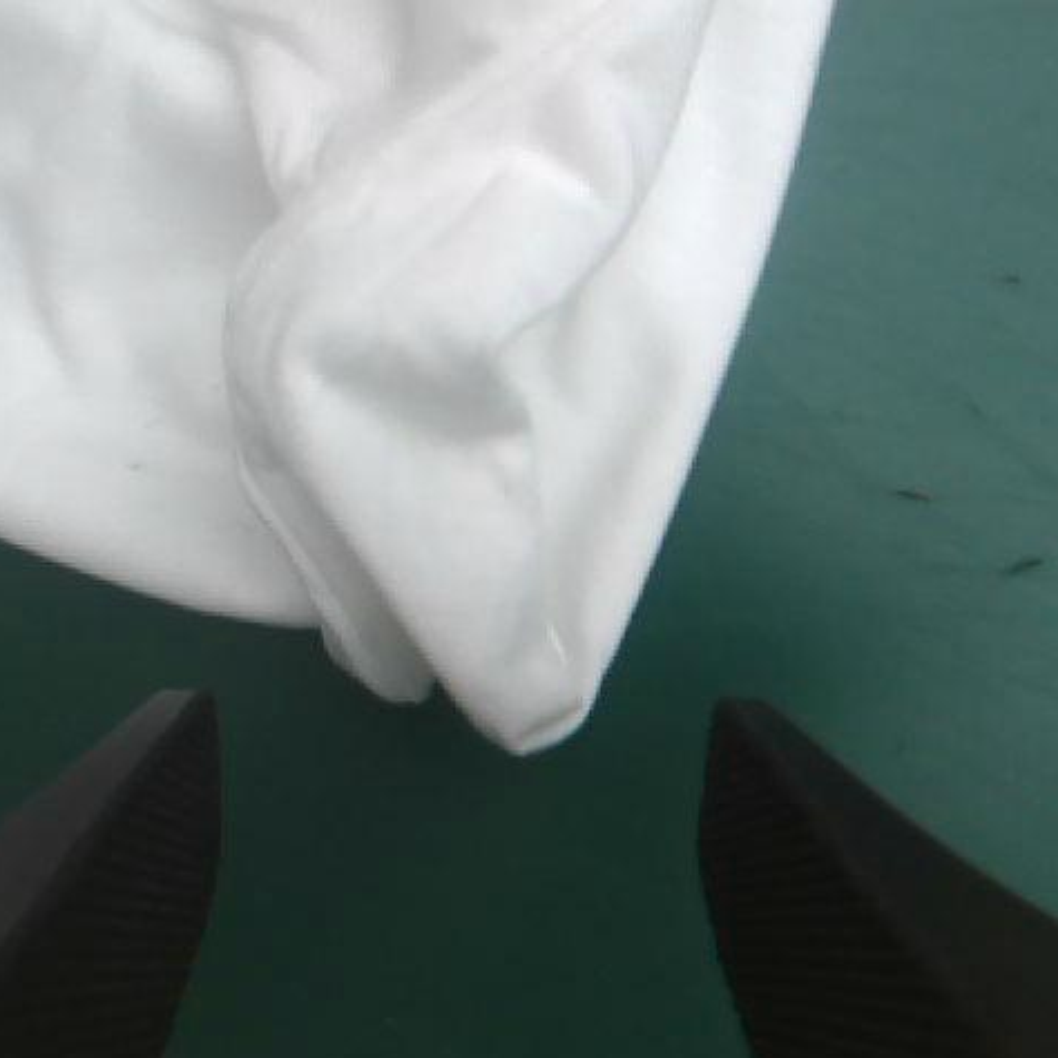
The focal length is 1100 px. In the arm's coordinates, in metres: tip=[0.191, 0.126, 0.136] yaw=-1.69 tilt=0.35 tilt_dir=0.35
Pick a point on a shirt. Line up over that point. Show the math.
Shirt: at (498, 559)
Going straight down, the gripper lands at: (494, 705)
Error right in the image ≈ 0.000 m
Error up in the image ≈ 0.021 m
Image right, in the arm's axes = (cos(yaw), sin(yaw)) = (cos(-1.69), sin(-1.69)) = (-0.119, -0.993)
Image up, in the arm's axes = (-sin(yaw), cos(yaw)) = (0.993, -0.119)
Move = error right * image right + error up * image up = 0.000 * (-0.119, -0.993) + 0.021 * (0.993, -0.119) = (0.021, -0.002) m
Target = tip + move = (0.191, 0.126) + (0.021, -0.002) = (0.212, 0.124) m
Length of the move = sqrt(0.021^2 + (-0.002)^2) = 0.021 m
Lined up before moving (within 0.02 m)? 0.021 >= 0.02, so no
